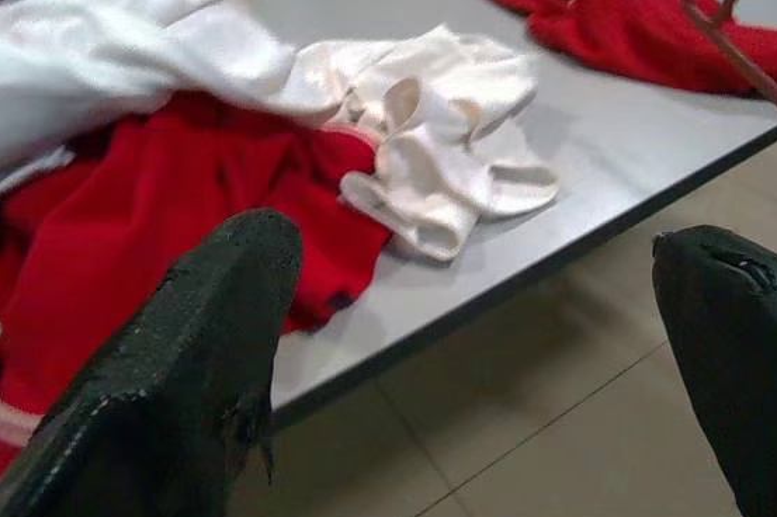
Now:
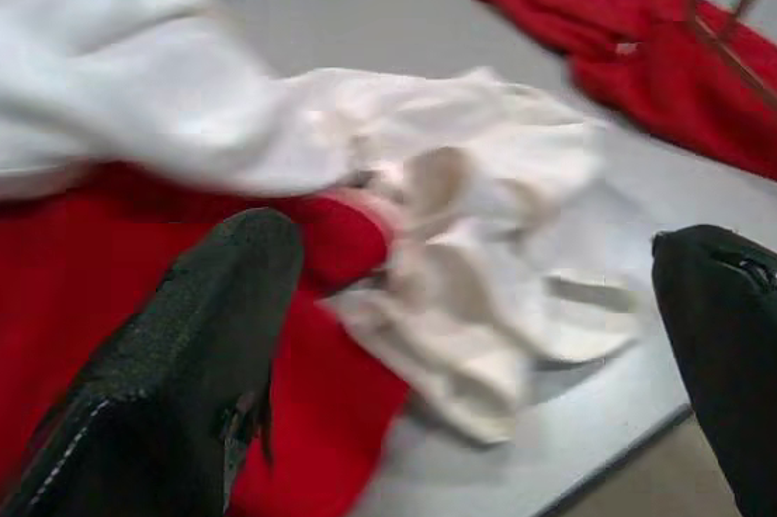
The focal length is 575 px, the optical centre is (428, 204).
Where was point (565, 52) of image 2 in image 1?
[526, 13]
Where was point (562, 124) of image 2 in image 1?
[502, 60]
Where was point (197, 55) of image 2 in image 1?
[230, 26]
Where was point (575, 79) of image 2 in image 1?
[532, 32]
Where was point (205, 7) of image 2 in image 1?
out of view
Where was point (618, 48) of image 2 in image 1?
[568, 4]
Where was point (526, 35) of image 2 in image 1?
[495, 4]
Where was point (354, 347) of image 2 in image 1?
[351, 210]
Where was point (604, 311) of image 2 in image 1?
[534, 185]
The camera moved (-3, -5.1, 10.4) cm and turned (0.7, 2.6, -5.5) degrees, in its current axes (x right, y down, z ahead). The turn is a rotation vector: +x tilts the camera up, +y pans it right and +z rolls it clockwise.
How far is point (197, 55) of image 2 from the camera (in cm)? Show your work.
In image 1: (230, 26)
Lens distortion: small
Without the rotation = (230, 26) rotated by (-0.7, -2.6, 5.5) degrees = (219, 11)
Shift in y = 11 - 55 = -44 px
Pixels from centre = 11 - 204 = -193 px
Depth = (focal length * move down - pixels from centre * move ahead) / shift = (575 * (-5.1) - (-193) * 10.4) / (-44) = (-2932.5 - (-2007.2)) / (-44) = -925.3 / (-44) = 21.0 cm
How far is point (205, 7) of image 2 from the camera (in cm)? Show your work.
In image 1: out of view, so can't triangulate
Depth by eye: about 23.5 cm
